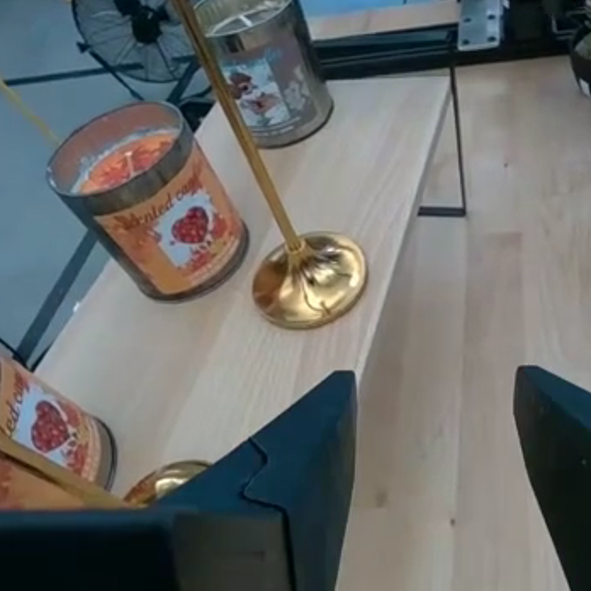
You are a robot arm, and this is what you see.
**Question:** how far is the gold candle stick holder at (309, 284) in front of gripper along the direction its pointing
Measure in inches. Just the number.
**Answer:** 7.2

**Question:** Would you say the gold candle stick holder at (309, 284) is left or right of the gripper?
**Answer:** left

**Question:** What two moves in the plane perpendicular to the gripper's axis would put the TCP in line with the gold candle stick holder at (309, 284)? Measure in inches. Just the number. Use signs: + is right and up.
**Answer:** (-1.9, -1.6)

